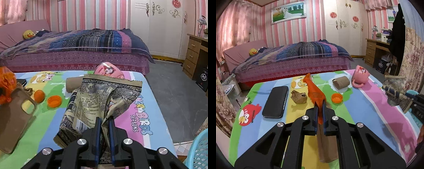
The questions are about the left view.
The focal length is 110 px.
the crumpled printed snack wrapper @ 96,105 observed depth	13cm
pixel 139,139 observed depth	19cm
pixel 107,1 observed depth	232cm
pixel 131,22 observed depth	202cm
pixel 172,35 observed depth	200cm
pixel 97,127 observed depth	10cm
